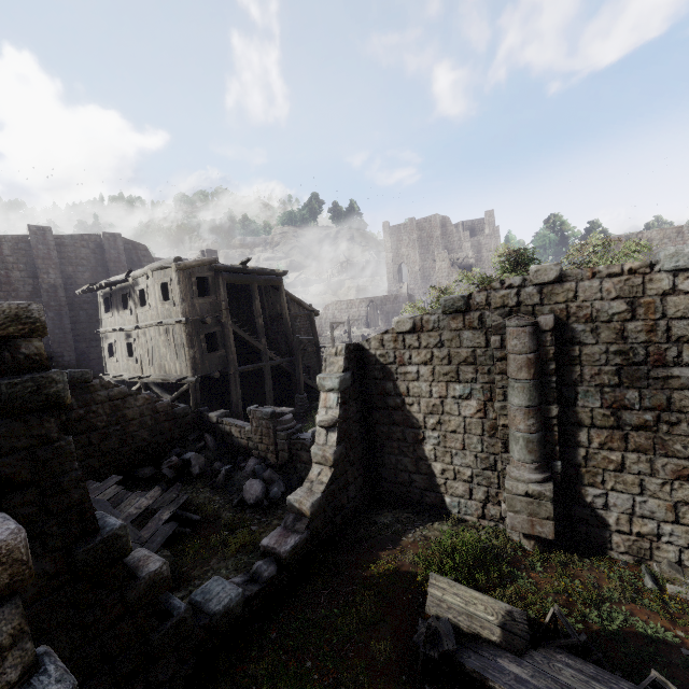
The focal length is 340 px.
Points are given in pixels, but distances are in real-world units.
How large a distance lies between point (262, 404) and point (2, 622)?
2079 centimetres

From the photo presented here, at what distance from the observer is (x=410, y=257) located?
65.9 m

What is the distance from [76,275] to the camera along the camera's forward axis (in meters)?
25.9

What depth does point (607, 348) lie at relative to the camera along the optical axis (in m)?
7.47

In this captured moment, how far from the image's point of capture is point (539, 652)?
5465 millimetres

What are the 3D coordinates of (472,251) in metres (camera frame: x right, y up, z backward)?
(20.62, 15.05, -55.69)

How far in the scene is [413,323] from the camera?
9766 mm

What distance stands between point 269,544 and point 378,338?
611 centimetres

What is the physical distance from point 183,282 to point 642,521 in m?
18.1

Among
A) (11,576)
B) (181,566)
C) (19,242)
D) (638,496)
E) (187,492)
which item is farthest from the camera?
(19,242)

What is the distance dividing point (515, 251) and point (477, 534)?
1047 centimetres

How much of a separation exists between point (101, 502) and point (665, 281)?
15.4m

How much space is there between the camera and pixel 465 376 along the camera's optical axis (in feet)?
30.2

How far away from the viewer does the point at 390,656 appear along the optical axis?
5.97 meters

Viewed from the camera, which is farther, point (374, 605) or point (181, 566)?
point (181, 566)

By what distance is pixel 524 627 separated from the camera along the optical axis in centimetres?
573

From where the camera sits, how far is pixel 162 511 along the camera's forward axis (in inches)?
419

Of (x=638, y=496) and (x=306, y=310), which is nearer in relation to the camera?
(x=638, y=496)

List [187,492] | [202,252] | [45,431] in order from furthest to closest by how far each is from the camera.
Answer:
[202,252] > [187,492] > [45,431]

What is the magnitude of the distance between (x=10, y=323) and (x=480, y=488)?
1026cm

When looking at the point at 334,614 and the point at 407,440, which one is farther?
the point at 407,440

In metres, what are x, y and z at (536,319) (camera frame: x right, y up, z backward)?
(4.40, 0.58, -7.88)

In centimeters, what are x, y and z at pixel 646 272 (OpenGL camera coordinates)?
(611, 145, -696)
